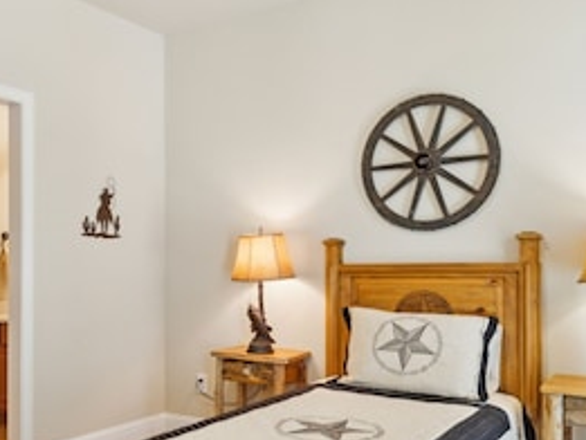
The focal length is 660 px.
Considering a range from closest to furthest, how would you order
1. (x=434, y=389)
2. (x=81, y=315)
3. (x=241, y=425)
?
(x=241, y=425), (x=434, y=389), (x=81, y=315)

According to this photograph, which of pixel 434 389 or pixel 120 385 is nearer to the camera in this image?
pixel 434 389

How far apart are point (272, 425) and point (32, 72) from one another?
94.0 inches

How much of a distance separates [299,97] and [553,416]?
224 cm

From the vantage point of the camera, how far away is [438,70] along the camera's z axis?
372 cm

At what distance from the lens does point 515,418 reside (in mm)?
3040

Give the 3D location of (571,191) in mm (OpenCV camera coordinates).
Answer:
(1286, -120, 3381)

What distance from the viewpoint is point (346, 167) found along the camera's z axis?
3.95 m

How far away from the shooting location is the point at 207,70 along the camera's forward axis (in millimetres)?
4444

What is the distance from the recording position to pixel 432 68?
374 centimetres

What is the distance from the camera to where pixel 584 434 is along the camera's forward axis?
3.26 meters

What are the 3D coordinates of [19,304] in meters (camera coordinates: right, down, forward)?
(-1.53, 0.47, 3.48)

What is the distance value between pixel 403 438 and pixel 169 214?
8.62 feet

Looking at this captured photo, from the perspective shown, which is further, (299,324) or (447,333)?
(299,324)

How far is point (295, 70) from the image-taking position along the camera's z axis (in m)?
4.14

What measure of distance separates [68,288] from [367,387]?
5.93ft

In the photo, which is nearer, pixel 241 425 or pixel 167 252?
pixel 241 425

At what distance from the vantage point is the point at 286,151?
13.6 feet

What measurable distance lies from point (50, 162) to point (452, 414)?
250 centimetres

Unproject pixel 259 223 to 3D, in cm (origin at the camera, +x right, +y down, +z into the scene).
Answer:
(-24, 3, 422)

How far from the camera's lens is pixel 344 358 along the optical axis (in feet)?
12.3

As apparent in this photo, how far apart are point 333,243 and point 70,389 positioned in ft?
5.80

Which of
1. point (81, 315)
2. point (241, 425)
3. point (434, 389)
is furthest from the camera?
point (81, 315)
